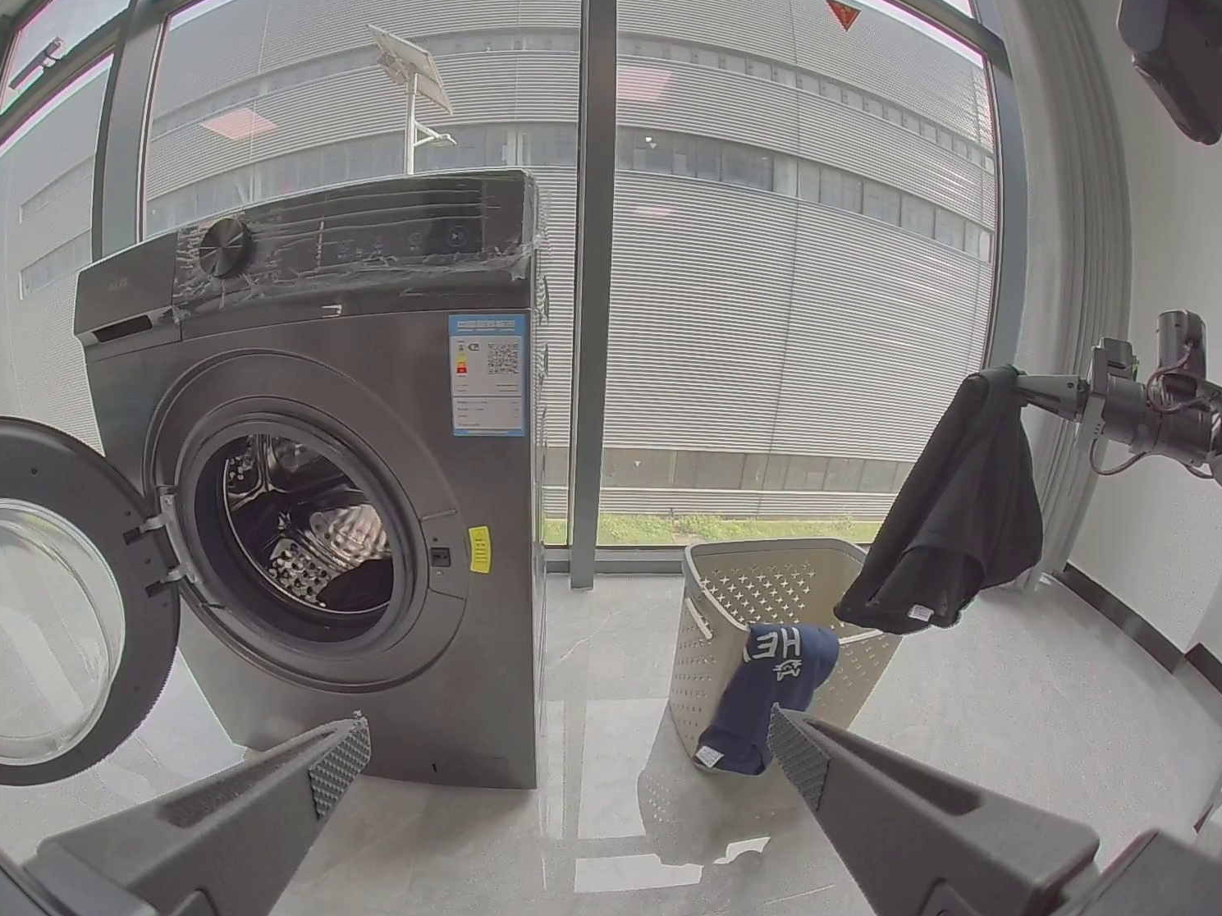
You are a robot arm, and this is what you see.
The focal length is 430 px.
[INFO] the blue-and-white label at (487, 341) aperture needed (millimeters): 67
